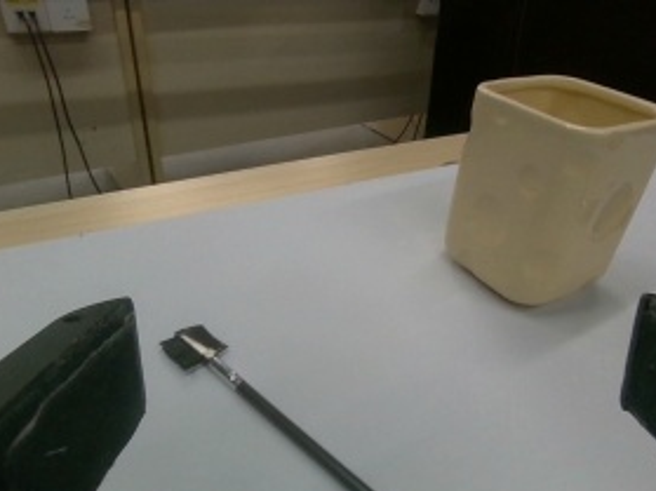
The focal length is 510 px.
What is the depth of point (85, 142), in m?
1.314
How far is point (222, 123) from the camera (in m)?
1.482
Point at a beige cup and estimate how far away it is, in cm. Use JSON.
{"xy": [567, 137], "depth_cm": 23.3}
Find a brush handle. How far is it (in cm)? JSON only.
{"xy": [353, 485], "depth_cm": 19.6}
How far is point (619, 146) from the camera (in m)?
0.236
